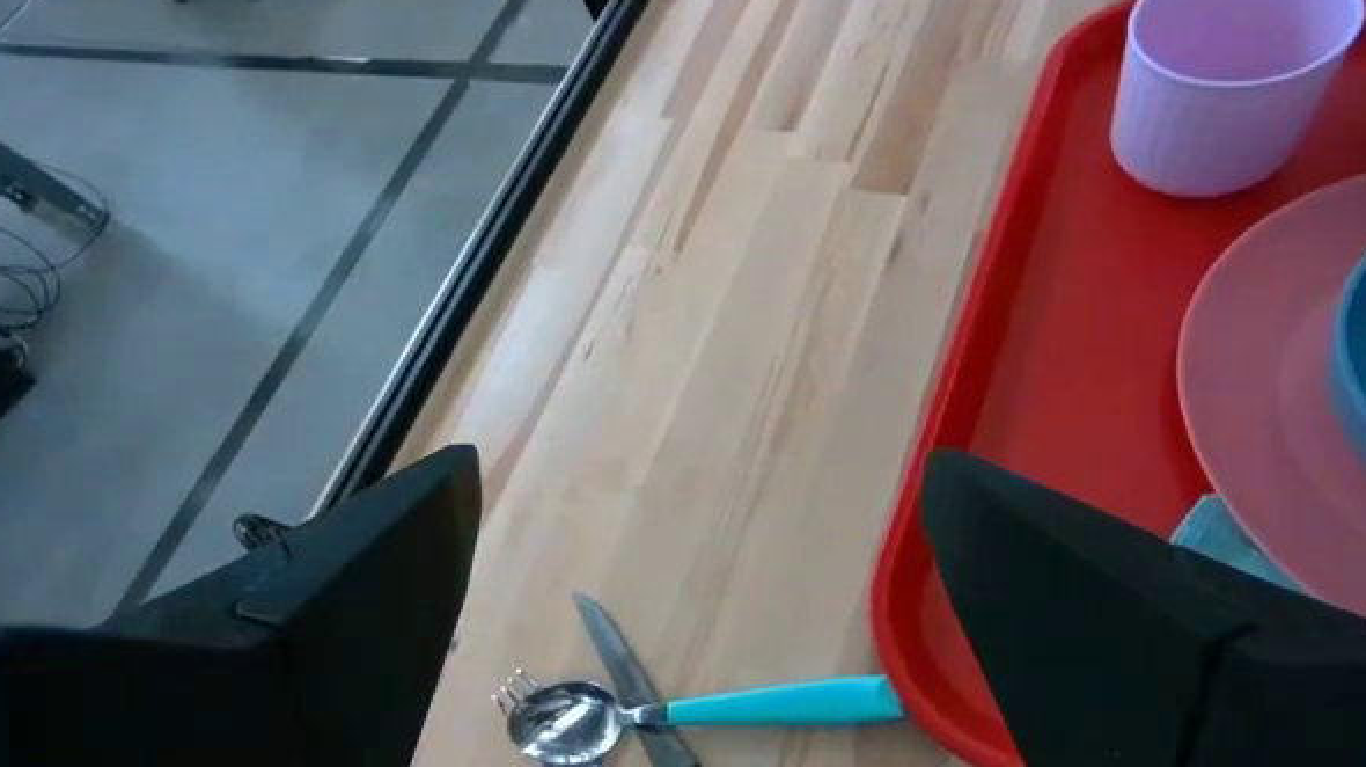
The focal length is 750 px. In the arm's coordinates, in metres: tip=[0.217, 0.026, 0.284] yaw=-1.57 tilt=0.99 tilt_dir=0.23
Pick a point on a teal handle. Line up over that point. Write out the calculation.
Teal handle: at (832, 700)
Going straight down, the gripper lands at: (877, 743)
Gap right in the picture ≈ -0.017 m
Gap up in the picture ≈ 0.017 m
Picture right, in the arm's axes = (cos(yaw), sin(yaw)) = (cos(-1.57), sin(-1.57)) = (0.001, -1.000)
Picture up, in the arm's axes = (-sin(yaw), cos(yaw)) = (1.000, 0.001)
Move = gap right × picture right + gap up × picture up = -0.017 × (0.001, -1.000) + 0.017 × (1.000, 0.001) = (0.017, 0.017) m
Target = tip + move = (0.217, 0.026) + (0.017, 0.017) = (0.234, 0.043) m
Distance to move = √(0.017² + 0.017²) = 0.024 m
Already lined up (within 0.02 m)? 0.024 ≥ 0.02, so no
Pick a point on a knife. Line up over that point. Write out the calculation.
Knife: at (600, 629)
Going straight down, the gripper lands at: (877, 743)
Gap right in the picture ≈ -0.137 m
Gap up in the picture ≈ 0.062 m
Picture right, in the arm's axes = (cos(yaw), sin(yaw)) = (cos(-1.57), sin(-1.57)) = (0.001, -1.000)
Picture up, in the arm's axes = (-sin(yaw), cos(yaw)) = (1.000, 0.001)
Move = gap right × picture right + gap up × picture up = -0.137 × (0.001, -1.000) + 0.062 × (1.000, 0.001) = (0.062, 0.137) m
Target = tip + move = (0.217, 0.026) + (0.062, 0.137) = (0.279, 0.163) m
Distance to move = √(0.062² + 0.137²) = 0.150 m
Already lined up (within 0.02 m)? 0.150 ≥ 0.02, so no
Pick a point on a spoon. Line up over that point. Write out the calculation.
Spoon: at (570, 719)
Going straight down, the gripper lands at: (877, 743)
Gap right in the picture ≈ -0.150 m
Gap up in the picture ≈ 0.016 m
Picture right, in the arm's axes = (cos(yaw), sin(yaw)) = (cos(-1.57), sin(-1.57)) = (0.001, -1.000)
Picture up, in the arm's axes = (-sin(yaw), cos(yaw)) = (1.000, 0.001)
Move = gap right × picture right + gap up × picture up = -0.150 × (0.001, -1.000) + 0.016 × (1.000, 0.001) = (0.016, 0.150) m
Target = tip + move = (0.217, 0.026) + (0.016, 0.150) = (0.233, 0.176) m
Distance to move = √(0.016² + 0.150²) = 0.151 m
Already lined up (within 0.02 m)? 0.151 ≥ 0.02, so no
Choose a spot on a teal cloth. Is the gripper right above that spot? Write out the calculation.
Teal cloth: at (1207, 531)
Going straight down, the gripper lands at: (877, 743)
Gap right in the picture ≈ 0.155 m
Gap up in the picture ≈ 0.074 m
Picture right, in the arm's axes = (cos(yaw), sin(yaw)) = (cos(-1.57), sin(-1.57)) = (0.001, -1.000)
Picture up, in the arm's axes = (-sin(yaw), cos(yaw)) = (1.000, 0.001)
Move = gap right × picture right + gap up × picture up = 0.155 × (0.001, -1.000) + 0.074 × (1.000, 0.001) = (0.074, -0.155) m
Target = tip + move = (0.217, 0.026) + (0.074, -0.155) = (0.291, -0.129) m
Distance to move = √(0.074² + (-0.155)²) = 0.172 m
Lined up (within 0.02 m)? 0.172 ≥ 0.02, so no
